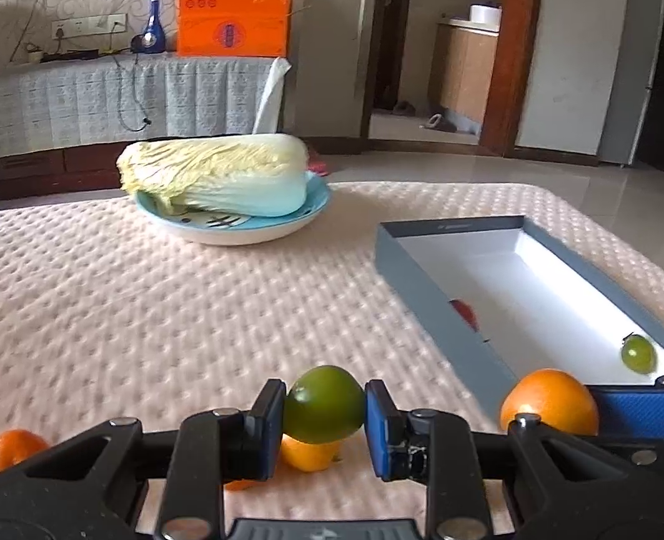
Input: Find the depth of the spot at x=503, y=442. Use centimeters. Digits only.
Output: 9.6
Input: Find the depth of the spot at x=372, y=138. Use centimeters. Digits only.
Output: 262.2
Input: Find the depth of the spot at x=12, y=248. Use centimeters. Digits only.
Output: 38.9
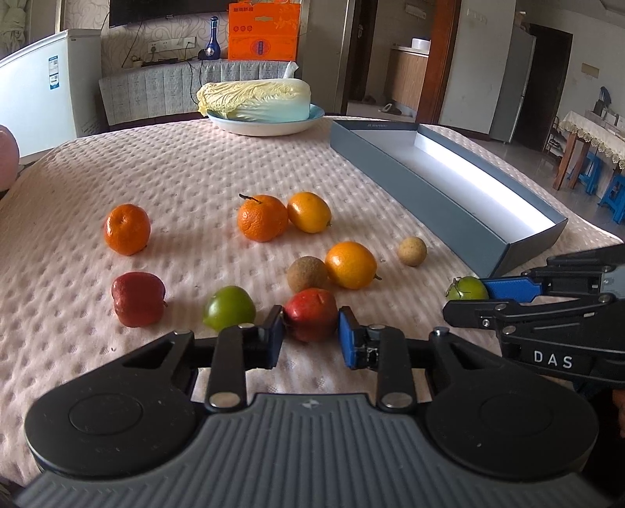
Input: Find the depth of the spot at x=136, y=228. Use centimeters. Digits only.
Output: 19.0
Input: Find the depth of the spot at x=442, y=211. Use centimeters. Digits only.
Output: 24.3
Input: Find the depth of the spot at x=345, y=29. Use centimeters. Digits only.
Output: 172.5
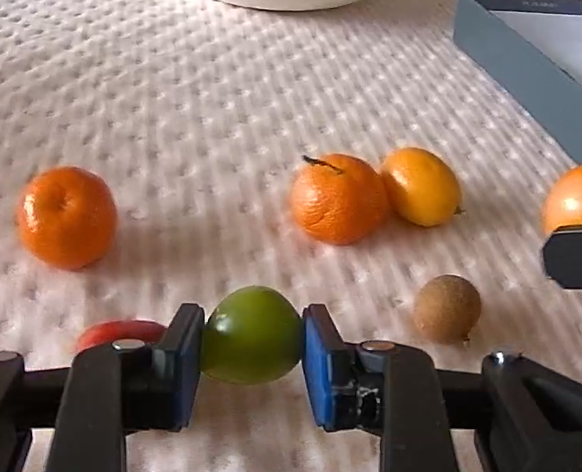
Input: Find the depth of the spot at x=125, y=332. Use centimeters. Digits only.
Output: 16.6
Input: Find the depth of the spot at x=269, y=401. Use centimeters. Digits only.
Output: 18.7
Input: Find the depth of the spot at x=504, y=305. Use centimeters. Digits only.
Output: 22.7
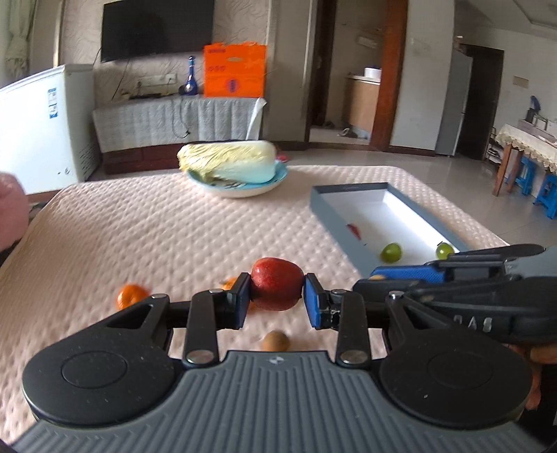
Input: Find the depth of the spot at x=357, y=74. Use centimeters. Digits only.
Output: 317.8
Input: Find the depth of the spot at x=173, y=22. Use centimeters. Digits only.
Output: 143.5
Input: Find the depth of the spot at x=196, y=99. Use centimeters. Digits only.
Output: 153.6
